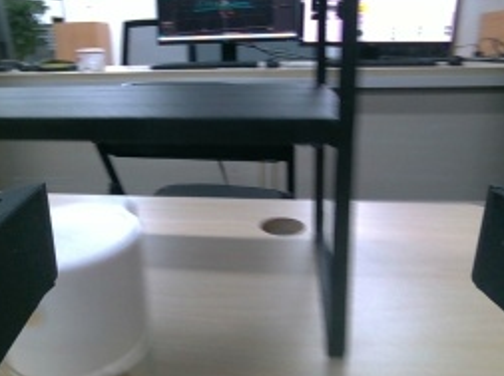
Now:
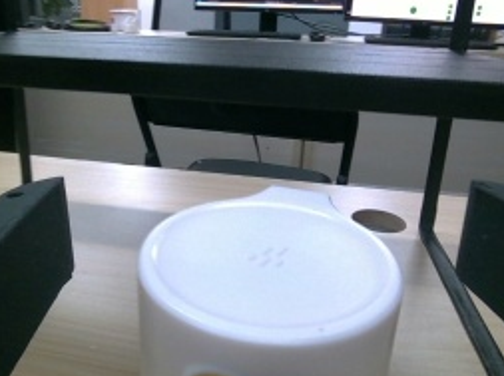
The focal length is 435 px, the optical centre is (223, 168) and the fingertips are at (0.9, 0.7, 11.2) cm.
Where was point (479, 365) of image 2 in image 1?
[318, 327]
